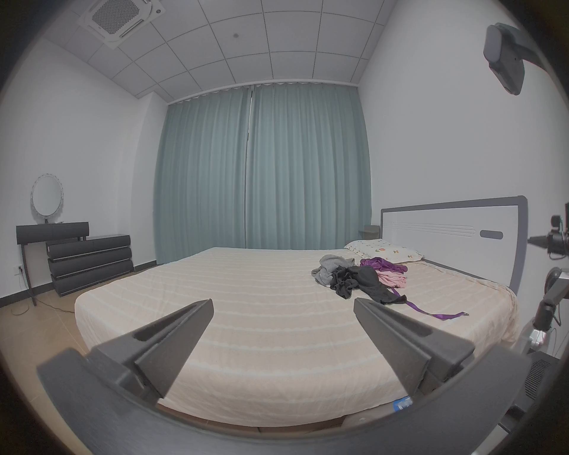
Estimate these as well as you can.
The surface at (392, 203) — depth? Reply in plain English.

Looking through the camera, the surface at (392, 203) is about 4.7 feet away.

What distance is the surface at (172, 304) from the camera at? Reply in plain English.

Relative to the camera, the surface at (172, 304) sits at a depth of 1.6 feet.

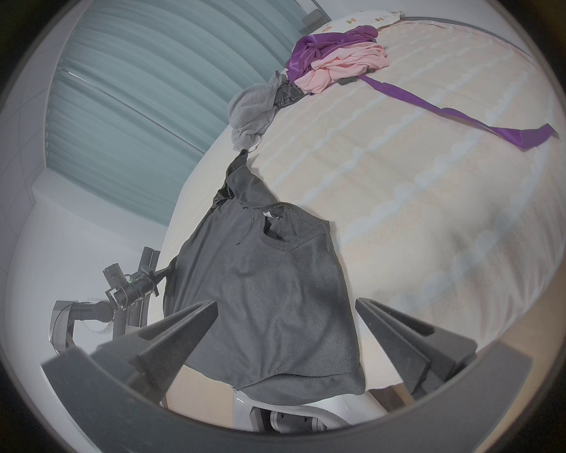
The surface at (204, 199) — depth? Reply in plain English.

Looking through the camera, the surface at (204, 199) is about 1.7 feet away.

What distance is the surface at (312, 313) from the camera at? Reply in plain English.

Relative to the camera, the surface at (312, 313) sits at a depth of 0.4 feet.

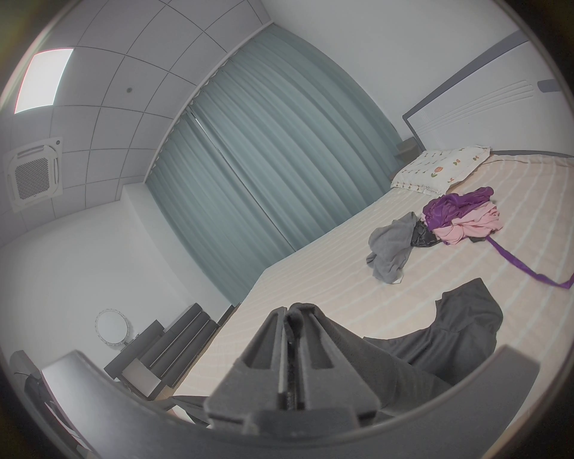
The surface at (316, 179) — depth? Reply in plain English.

Looking through the camera, the surface at (316, 179) is about 5.1 feet away.

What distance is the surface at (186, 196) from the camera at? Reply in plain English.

Relative to the camera, the surface at (186, 196) sits at a depth of 6.8 feet.

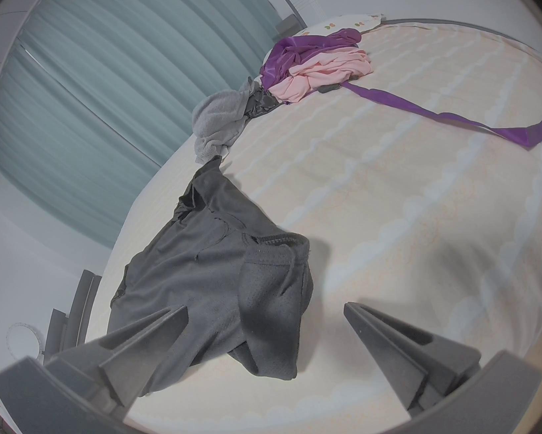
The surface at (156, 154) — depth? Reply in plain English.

Looking through the camera, the surface at (156, 154) is about 4.5 feet away.

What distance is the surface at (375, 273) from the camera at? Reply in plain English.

Relative to the camera, the surface at (375, 273) sits at a depth of 0.3 feet.

